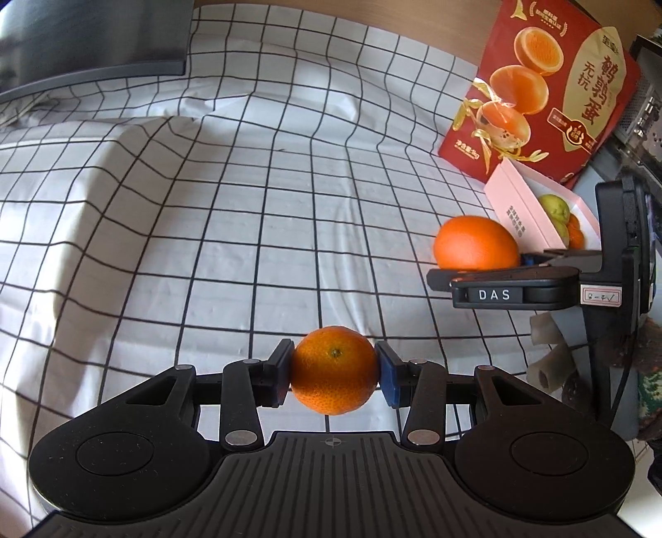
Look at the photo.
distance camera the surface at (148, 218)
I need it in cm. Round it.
23 centimetres
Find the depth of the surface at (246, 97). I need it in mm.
327 millimetres
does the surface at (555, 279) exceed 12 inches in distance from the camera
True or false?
False
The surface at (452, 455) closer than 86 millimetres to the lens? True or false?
True
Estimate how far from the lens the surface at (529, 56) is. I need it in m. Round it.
0.27 metres
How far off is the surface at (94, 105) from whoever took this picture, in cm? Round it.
30 centimetres
